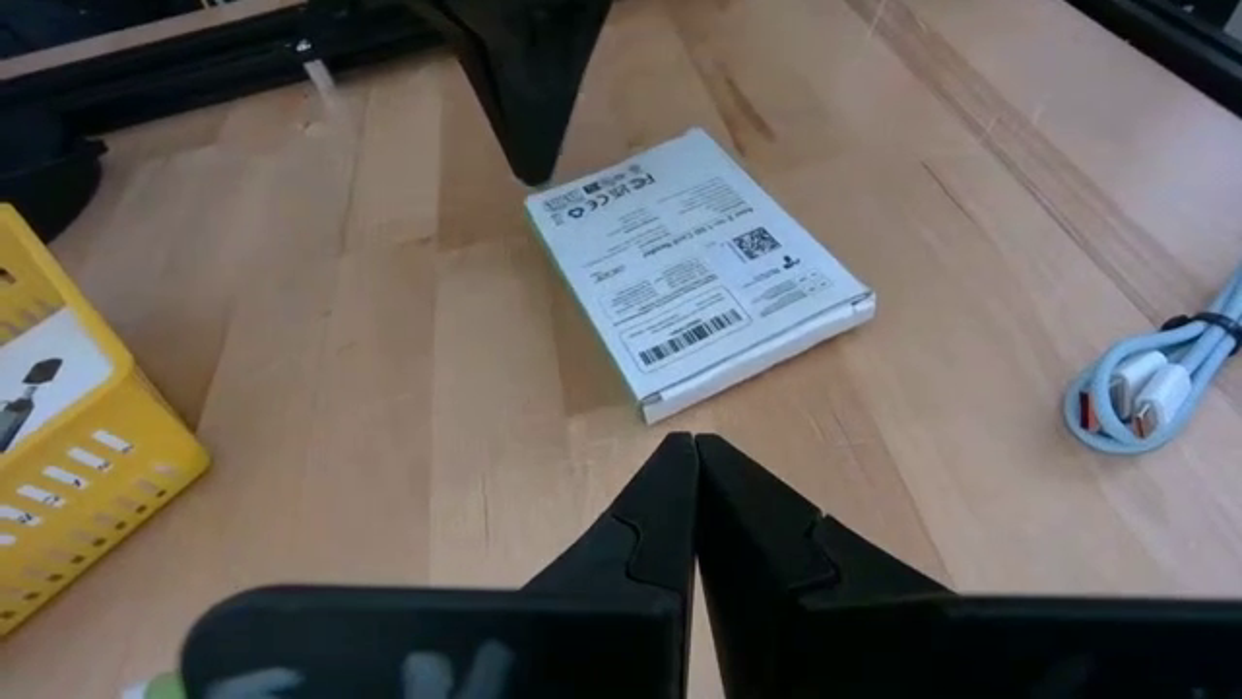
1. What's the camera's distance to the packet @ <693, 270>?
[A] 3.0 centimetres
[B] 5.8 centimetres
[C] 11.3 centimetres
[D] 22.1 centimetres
[D]
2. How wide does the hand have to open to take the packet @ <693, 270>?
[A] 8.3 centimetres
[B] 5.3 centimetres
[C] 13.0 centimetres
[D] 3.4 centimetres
[A]
